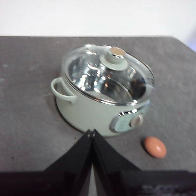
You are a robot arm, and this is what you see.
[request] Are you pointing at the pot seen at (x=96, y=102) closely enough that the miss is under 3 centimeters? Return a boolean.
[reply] false
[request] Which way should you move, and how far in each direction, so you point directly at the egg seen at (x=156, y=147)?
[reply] 16.1 centimeters to the right and 20.5 centimeters down
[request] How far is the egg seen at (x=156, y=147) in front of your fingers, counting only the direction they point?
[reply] 27.6 centimeters
